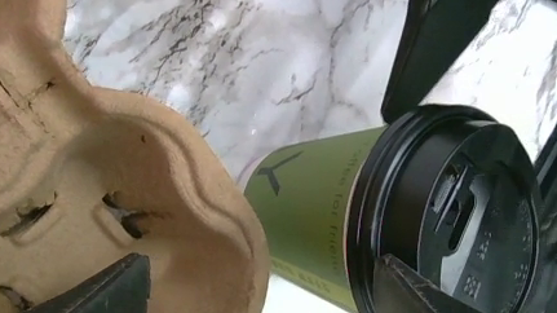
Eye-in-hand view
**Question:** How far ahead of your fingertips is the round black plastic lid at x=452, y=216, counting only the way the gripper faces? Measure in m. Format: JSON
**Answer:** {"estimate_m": 0.016}

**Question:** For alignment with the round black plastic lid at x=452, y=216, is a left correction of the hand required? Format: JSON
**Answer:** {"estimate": false}

